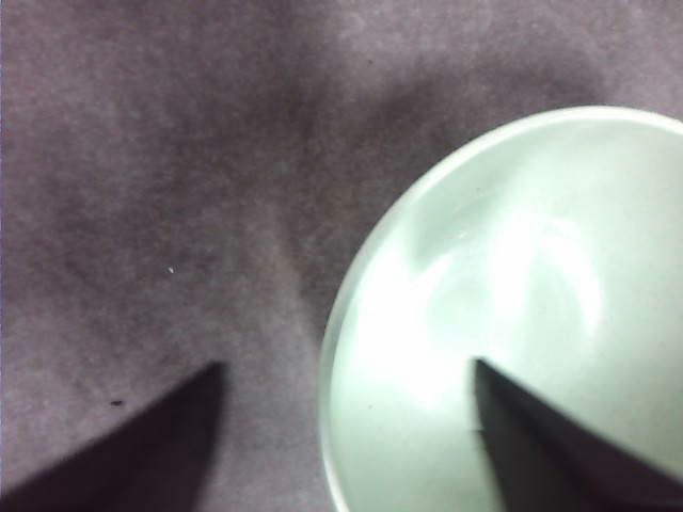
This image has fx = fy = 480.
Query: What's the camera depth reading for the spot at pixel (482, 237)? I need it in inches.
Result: 6.2
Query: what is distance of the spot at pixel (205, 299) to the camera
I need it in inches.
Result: 6.2
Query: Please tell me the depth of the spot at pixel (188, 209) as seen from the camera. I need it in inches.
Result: 6.0
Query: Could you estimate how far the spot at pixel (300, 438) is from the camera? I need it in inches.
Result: 6.5
